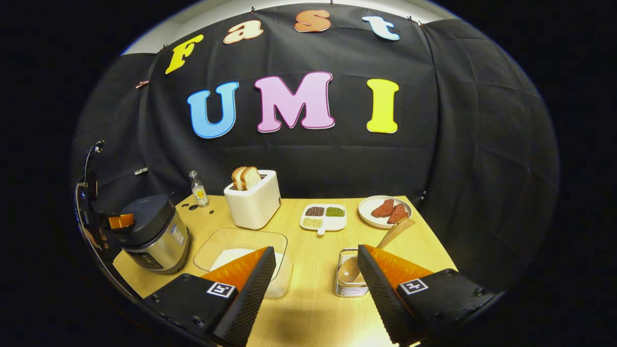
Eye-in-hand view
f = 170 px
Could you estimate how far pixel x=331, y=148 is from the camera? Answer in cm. The depth is 73.8 cm.
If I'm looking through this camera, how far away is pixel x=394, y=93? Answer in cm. Close to 63.3 cm.
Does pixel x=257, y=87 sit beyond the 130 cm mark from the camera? nope
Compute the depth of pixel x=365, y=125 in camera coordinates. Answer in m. Estimated at 0.695 m.
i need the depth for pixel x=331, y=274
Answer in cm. I'd say 31.9 cm.
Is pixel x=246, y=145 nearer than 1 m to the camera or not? yep
